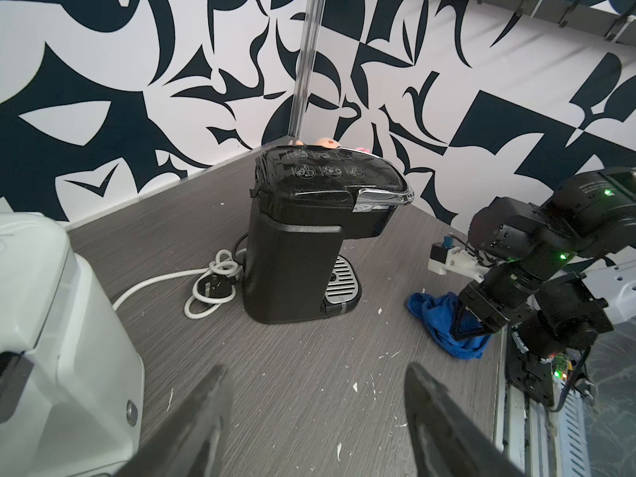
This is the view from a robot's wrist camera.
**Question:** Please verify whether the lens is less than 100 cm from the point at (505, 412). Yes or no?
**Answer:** yes

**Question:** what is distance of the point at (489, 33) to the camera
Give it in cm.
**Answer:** 57.4 cm

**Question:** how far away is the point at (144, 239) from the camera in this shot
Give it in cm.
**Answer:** 47.4 cm

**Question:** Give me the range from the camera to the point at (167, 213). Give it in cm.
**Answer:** 52.9 cm

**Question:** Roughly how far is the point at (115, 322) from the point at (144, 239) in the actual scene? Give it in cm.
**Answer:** 25.6 cm

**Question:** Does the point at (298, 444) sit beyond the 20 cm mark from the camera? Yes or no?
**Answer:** yes

